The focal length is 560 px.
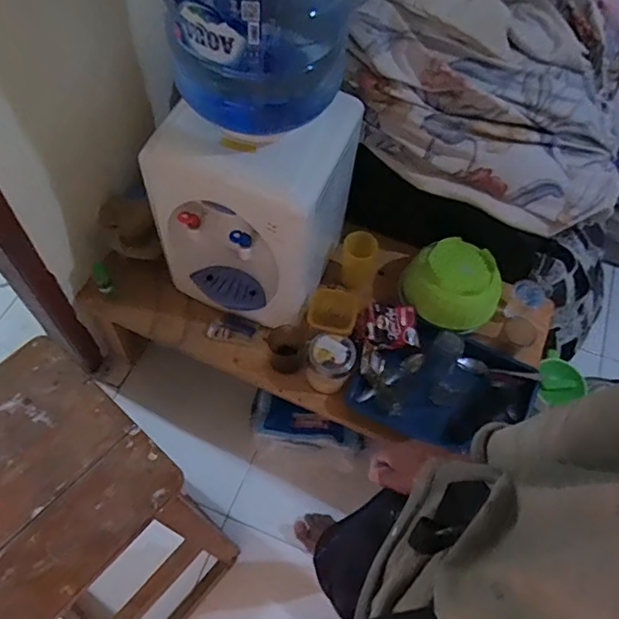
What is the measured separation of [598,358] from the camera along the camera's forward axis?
156.0cm

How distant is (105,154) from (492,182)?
0.81 m

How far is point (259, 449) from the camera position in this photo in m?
1.41

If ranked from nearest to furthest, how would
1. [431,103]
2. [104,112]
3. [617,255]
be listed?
[431,103] < [104,112] < [617,255]

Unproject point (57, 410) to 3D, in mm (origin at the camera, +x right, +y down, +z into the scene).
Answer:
(-319, 127, 703)

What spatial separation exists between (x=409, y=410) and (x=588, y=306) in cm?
65.6

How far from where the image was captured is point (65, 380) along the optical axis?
71.6 cm

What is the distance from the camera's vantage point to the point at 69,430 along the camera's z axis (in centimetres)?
69.3

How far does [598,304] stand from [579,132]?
0.69 m

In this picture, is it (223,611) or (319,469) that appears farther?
(319,469)

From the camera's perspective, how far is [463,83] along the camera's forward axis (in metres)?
0.98

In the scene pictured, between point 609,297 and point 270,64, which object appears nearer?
point 270,64

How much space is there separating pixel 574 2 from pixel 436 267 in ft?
1.94

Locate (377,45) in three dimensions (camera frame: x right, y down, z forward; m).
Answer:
(0.118, -0.457, 0.962)

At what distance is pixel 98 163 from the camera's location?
121.5 cm

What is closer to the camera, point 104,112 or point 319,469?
point 104,112

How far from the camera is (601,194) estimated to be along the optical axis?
1.17 metres

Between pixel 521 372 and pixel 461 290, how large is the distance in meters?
0.21

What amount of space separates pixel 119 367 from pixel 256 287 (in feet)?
1.74

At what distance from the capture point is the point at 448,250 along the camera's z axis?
1168 millimetres

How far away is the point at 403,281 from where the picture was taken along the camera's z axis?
3.917 ft

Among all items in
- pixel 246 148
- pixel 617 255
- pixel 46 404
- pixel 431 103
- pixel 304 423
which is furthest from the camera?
pixel 617 255

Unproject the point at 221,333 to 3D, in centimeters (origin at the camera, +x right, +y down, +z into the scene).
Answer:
(-18.5, 5.1, 116.3)
